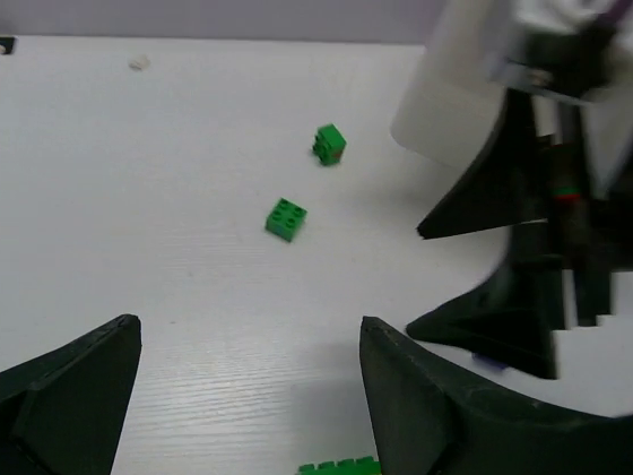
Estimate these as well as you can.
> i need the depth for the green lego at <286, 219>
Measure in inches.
17.7
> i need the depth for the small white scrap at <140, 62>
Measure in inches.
22.0
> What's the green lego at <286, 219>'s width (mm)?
32
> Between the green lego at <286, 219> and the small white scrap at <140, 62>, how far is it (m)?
0.300
